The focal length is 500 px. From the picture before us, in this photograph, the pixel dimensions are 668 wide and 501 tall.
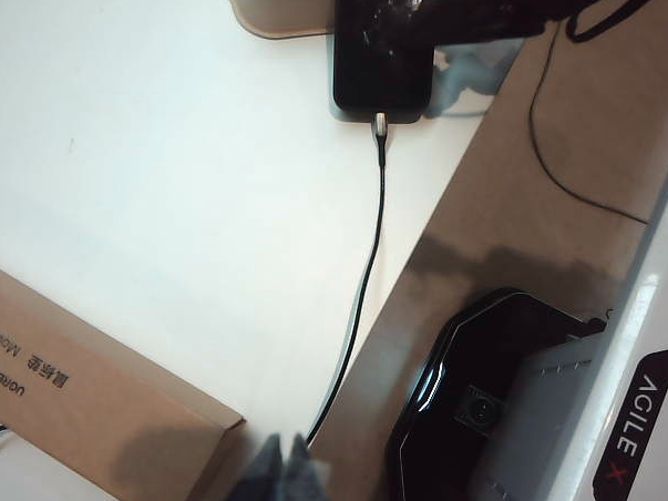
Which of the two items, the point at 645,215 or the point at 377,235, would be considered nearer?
the point at 377,235

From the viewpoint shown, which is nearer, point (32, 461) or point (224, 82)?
point (32, 461)

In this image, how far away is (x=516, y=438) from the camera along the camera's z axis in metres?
0.794

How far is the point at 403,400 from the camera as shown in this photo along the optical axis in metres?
1.101

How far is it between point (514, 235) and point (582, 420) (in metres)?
0.850

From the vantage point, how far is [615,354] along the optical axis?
400 mm

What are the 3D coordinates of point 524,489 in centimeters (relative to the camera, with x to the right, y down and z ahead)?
(24.8, 31.0, 65.9)

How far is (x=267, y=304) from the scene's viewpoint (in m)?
0.400

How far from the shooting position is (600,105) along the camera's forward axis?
126.6 cm

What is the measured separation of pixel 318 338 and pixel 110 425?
155mm

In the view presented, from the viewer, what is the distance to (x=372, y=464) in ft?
3.513

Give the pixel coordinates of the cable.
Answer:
(370,267)

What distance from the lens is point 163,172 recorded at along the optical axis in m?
0.421

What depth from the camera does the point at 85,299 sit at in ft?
1.304

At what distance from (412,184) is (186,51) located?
231mm

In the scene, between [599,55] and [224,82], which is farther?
[599,55]

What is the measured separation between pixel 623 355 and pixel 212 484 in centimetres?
33.0

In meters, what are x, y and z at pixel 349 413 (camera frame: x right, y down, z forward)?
(0.034, 0.353, 1.091)
